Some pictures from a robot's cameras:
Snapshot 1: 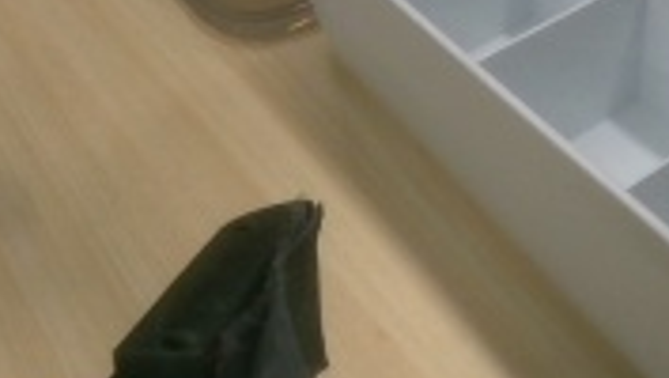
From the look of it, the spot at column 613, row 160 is 26 cm from the camera.
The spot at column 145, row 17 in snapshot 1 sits 37 cm from the camera.
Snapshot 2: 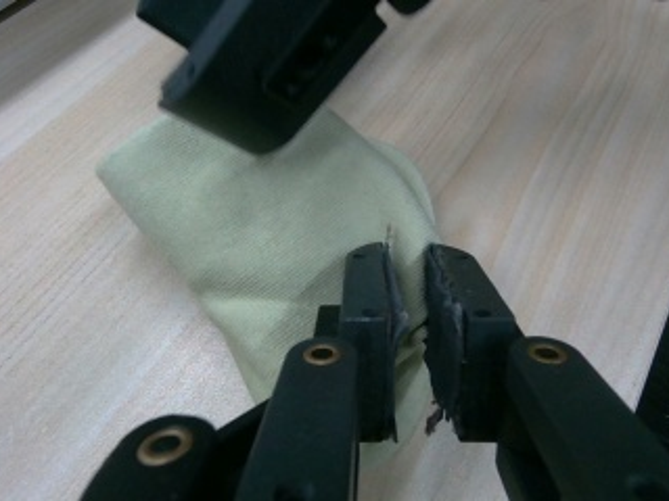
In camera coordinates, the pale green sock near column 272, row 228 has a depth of 10 cm.
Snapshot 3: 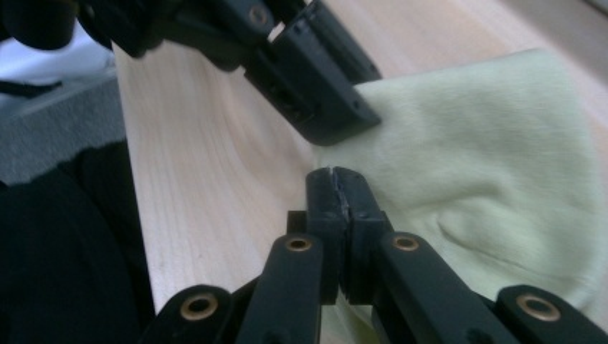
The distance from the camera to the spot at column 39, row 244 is 22 cm.
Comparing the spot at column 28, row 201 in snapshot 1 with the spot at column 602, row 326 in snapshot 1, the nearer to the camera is the spot at column 602, row 326 in snapshot 1.
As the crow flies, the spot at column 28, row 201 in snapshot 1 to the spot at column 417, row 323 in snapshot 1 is 15 cm.
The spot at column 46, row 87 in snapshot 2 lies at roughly 16 cm from the camera.
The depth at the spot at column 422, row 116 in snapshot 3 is 10 cm.
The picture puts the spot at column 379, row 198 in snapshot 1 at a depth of 28 cm.
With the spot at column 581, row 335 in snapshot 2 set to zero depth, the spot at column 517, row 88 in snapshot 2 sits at 4 cm.
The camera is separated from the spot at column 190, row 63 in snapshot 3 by 18 cm.
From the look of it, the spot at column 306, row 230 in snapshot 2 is 10 cm from the camera.
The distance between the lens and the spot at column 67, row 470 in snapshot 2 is 11 cm.
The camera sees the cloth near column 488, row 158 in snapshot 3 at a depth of 10 cm.
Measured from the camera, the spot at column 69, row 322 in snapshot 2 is 12 cm away.
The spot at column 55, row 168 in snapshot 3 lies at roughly 29 cm from the camera.
